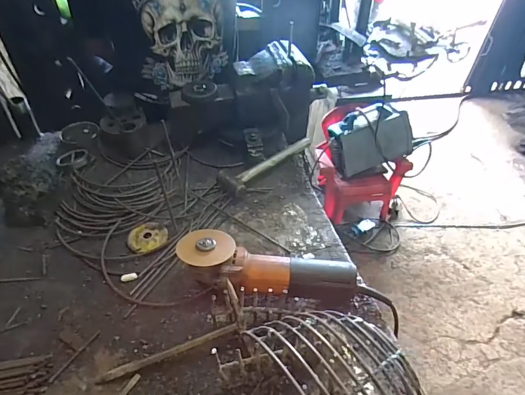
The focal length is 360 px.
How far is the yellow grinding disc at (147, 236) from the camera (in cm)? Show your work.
Opposite edges: (127, 238), (168, 238)
True size across the line of sight ~ 7.9 cm
Apparent size = 168 - 127 = 41 px
Distance from the camera = focal length * true size / apparent size = 360 * 7.9 / 41 = 69.4 cm
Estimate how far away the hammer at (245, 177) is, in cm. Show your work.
Opposite edges: (217, 181), (310, 143)
True size across the line of sight ~ 22.7 cm
Apparent size = sqrt((310 - 217)**2 + (181 - 143)**2) = 100 px
Distance from the camera = focal length * true size / apparent size = 360 * 22.7 / 100 = 81.7 cm
